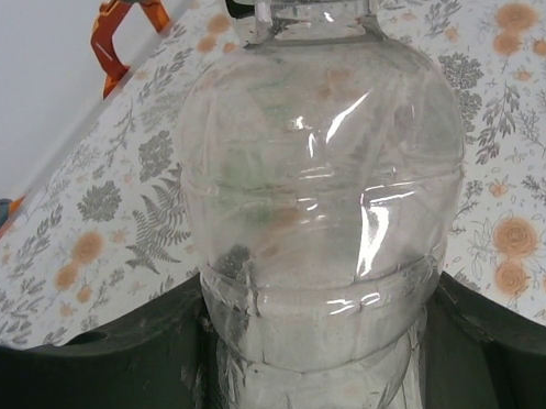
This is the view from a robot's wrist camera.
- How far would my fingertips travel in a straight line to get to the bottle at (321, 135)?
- 8.1 cm
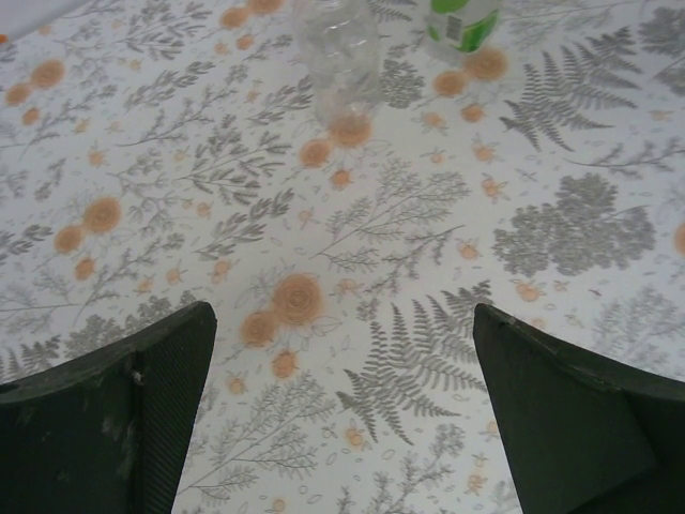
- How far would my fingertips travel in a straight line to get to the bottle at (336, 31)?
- 39.0 cm
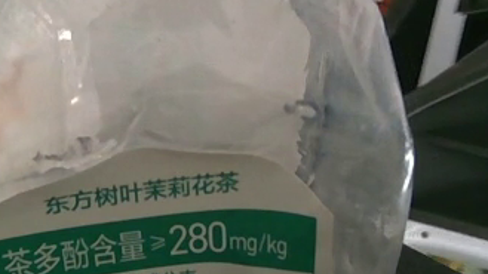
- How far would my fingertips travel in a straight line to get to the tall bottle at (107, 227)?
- 7.9 cm
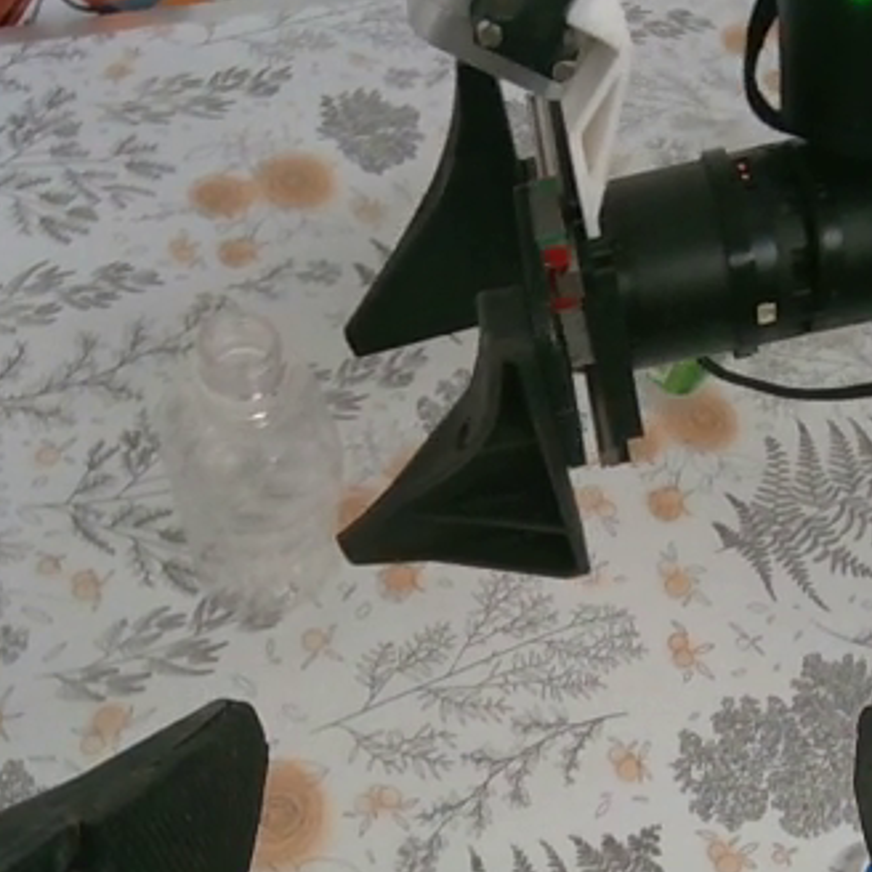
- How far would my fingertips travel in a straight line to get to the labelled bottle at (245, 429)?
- 23.1 cm
